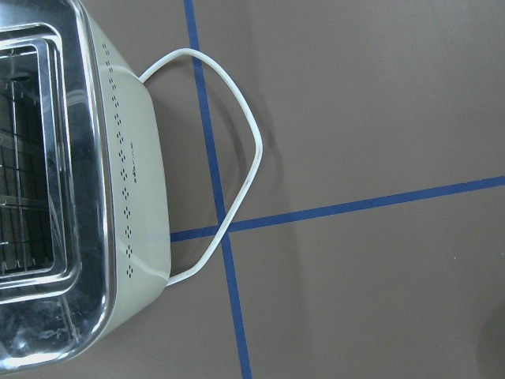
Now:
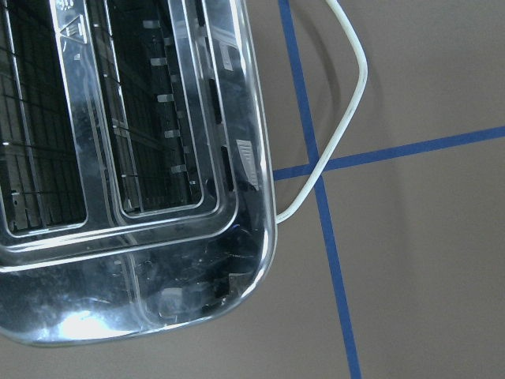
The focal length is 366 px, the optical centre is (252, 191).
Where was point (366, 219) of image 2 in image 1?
[266, 275]
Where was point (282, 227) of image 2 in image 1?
[192, 280]
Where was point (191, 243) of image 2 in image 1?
[42, 299]
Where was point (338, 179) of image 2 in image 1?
[243, 239]
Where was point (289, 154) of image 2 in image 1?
[201, 216]
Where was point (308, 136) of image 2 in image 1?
[217, 200]
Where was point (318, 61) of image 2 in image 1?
[228, 138]
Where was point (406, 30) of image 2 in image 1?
[303, 113]
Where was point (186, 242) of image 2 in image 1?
[38, 298]
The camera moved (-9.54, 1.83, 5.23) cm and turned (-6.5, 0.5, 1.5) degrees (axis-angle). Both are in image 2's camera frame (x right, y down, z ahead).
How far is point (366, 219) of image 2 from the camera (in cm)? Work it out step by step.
Match in image 1: (266, 275)
Lens distortion: small
Corrected for the turn = (266, 275) rotated by (6.5, -0.5, -1.5) degrees = (264, 232)
Disparity in x = 264 - 366 = -102 px
Pixels from centre = 264 - 252 = 12 px
Depth = (focal length * move right - pixels from centre * move ahead) / disparity = (366 * (-9.54) - 12 * 5.23) / (-102) = (-3491.64 - 62.76) / (-102) = -3554.4 / (-102) = 34.8 cm
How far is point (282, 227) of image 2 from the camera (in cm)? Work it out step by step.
Match in image 1: (192, 280)
Lens distortion: small
Corrected for the turn = (192, 280) rotated by (6.5, -0.5, -1.5) degrees = (192, 239)
Disparity in x = 192 - 282 = -90 px
Pixels from centre = 192 - 252 = -60 px
Depth = (focal length * move right - pixels from centre * move ahead) / disparity = (366 * (-9.54) - (-60) * 5.23) / (-90) = (-3491.64 - (-313.8)) / (-90) = -3177.84 / (-90) = 35.3 cm
